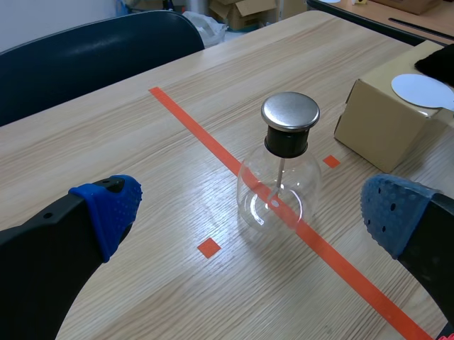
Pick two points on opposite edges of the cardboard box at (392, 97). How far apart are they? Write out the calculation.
True size ≈ 10.5 cm
Endpoints: (371, 70), (422, 136)
Apparent size = √((422 - 371)² + (136 - 70)²) = 83 px
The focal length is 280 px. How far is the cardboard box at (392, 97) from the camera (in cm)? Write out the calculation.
Depth = focal length × true size / apparent size = 280 × 10.5 / 83 = 35.4 cm
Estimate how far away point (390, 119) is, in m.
0.343
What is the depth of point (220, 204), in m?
0.357
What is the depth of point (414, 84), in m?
0.342
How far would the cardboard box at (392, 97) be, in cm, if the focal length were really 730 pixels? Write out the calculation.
Depth = focal length × true size / apparent size = 730 × 10.5 / 83 = 92.3 cm
